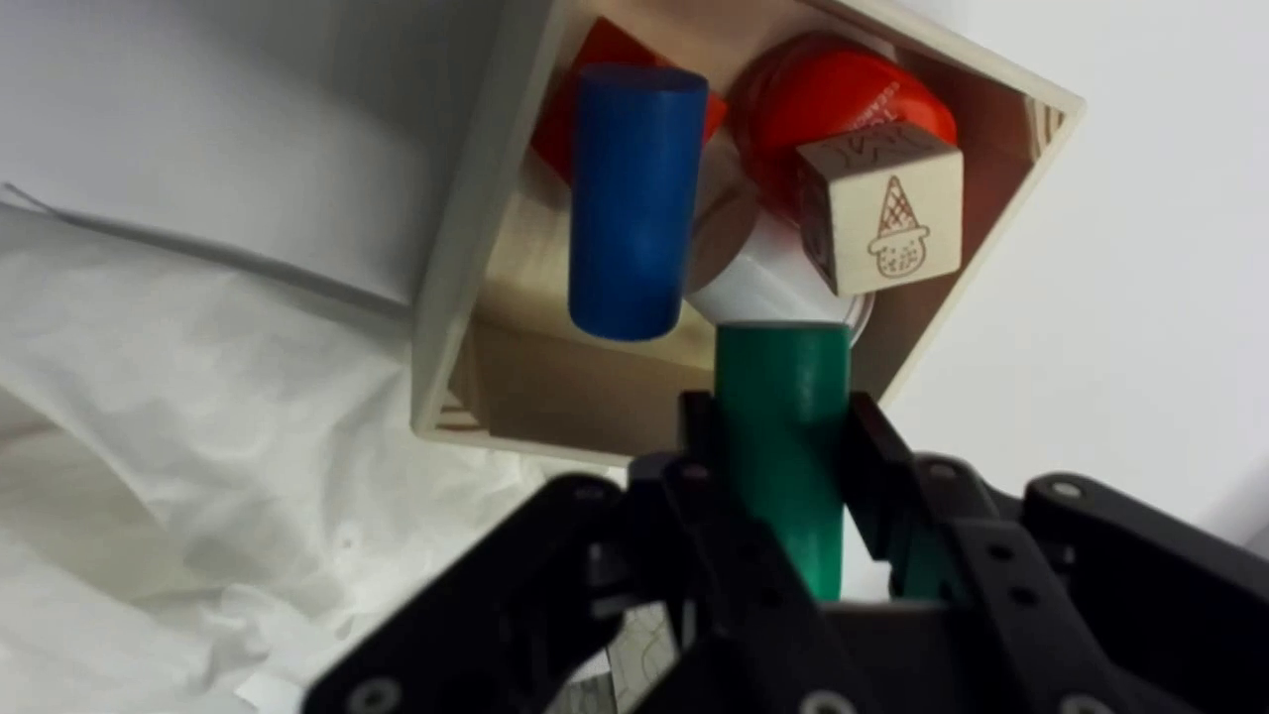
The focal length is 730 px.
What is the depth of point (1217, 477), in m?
0.431
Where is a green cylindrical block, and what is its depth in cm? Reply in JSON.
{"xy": [789, 387], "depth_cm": 15.8}
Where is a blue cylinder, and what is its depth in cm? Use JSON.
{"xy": [636, 208], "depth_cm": 16.3}
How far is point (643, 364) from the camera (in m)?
0.259
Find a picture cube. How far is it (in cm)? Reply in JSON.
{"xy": [897, 218], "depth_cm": 16.7}
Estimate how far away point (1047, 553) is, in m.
0.115
